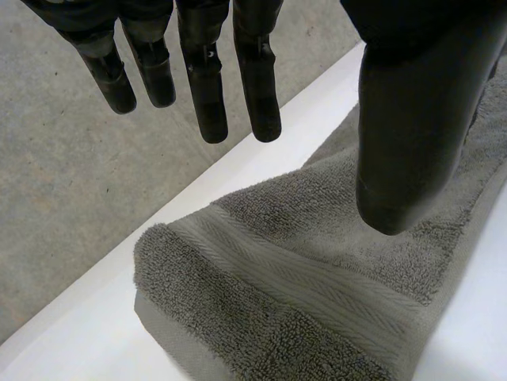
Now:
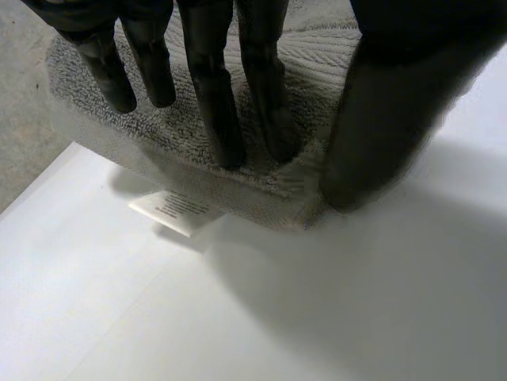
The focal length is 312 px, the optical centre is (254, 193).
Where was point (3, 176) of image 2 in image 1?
[62, 266]
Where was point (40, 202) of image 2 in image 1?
[100, 311]
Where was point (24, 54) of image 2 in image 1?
[103, 165]
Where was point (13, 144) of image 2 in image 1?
[77, 238]
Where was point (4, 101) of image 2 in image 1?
[79, 202]
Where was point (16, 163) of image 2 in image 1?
[75, 255]
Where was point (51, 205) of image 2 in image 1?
[113, 321]
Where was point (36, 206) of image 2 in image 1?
[96, 315]
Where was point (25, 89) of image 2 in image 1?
[97, 192]
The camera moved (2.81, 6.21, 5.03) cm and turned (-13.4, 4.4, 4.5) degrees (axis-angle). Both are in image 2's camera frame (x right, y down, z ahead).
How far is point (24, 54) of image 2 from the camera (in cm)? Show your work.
Same point in image 1: (103, 165)
Lens distortion: small
Corrected for the turn = (103, 165) rotated by (13.4, -4.4, -4.5) degrees = (59, 100)
Disparity in y = 100 - 54 = 46 px
Pixels from centre = 100 - 193 = -93 px
Depth = (focal length × move down - pixels from centre × move ahead) / disparity = (312 × 6.21 - (-93) × 5.03) / 46 = (1937.52 - (-467.79)) / 46 = 2405.31 / 46 = 52.3 cm
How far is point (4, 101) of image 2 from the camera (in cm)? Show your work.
Same point in image 1: (79, 202)
Lens distortion: small
Corrected for the turn = (79, 202) rotated by (13.4, -4.4, -4.5) degrees = (41, 143)
Disparity in y = 143 - 101 = 42 px
Pixels from centre = 143 - 193 = -50 px
Depth = (focal length × move down - pixels from centre × move ahead) / disparity = (312 × 6.21 - (-50) × 5.03) / 42 = (1937.52 - (-251.5)) / 42 = 2189.02 / 42 = 52.1 cm
